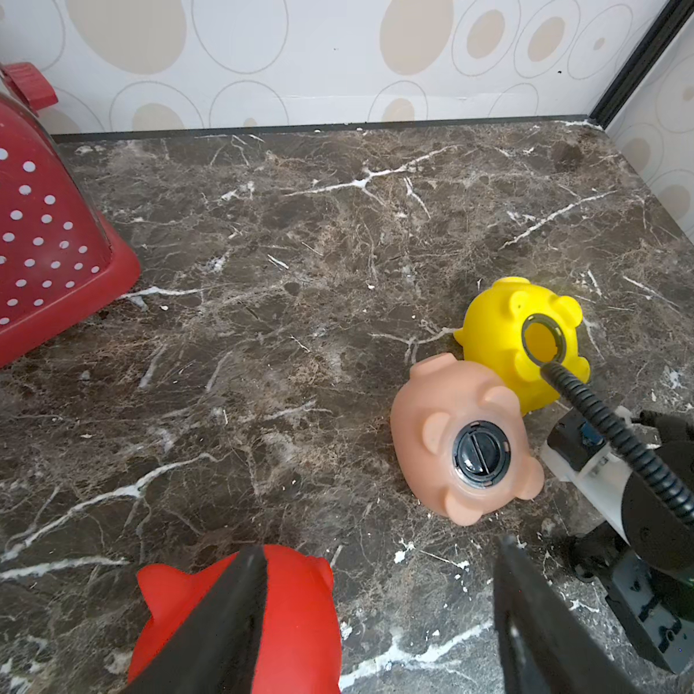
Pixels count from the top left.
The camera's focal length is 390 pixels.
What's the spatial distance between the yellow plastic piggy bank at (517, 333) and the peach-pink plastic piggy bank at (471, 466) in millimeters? 116 mm
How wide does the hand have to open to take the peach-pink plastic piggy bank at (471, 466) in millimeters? 95 mm
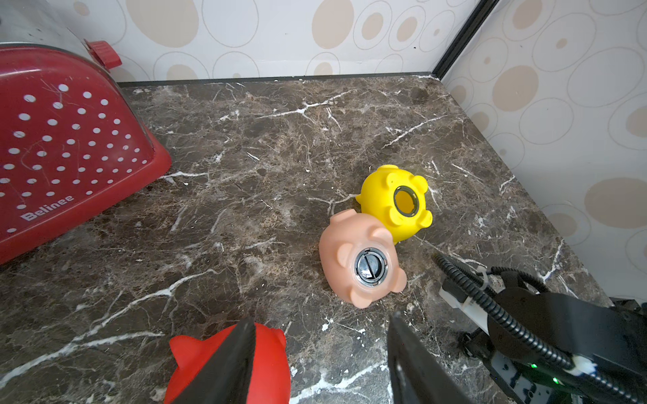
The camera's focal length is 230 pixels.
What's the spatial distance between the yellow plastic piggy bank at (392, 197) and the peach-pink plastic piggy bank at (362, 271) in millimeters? 116 mm
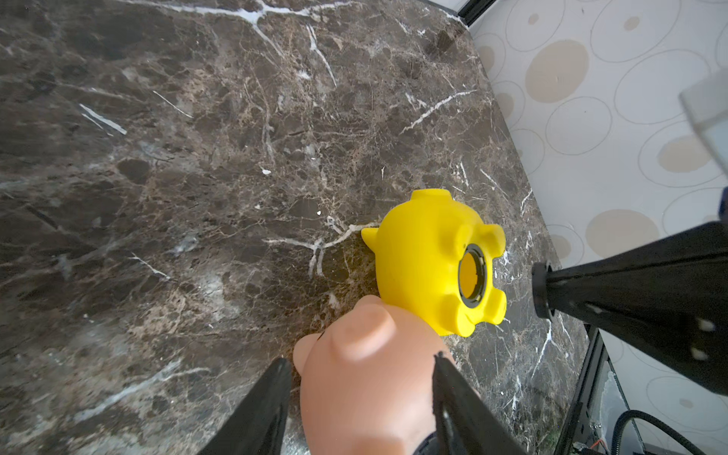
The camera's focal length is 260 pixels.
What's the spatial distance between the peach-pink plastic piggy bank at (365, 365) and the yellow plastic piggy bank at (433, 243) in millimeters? 91 mm
